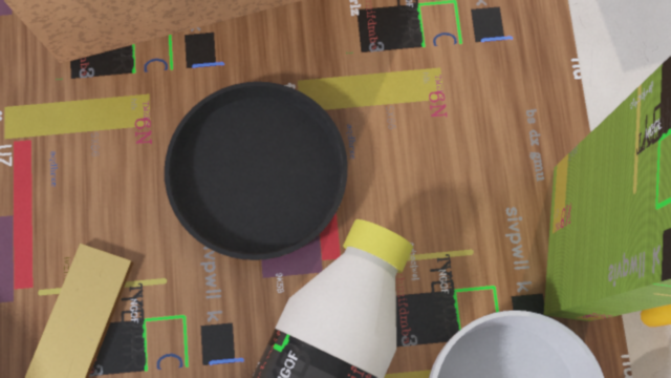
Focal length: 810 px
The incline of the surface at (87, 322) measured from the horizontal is 0 deg.
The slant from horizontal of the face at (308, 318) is 31 deg.
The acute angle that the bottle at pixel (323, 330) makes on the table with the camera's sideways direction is 65 deg.
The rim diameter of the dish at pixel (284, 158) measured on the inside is 3 in.
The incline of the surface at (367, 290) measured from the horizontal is 28 deg.
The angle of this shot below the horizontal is 77 deg.
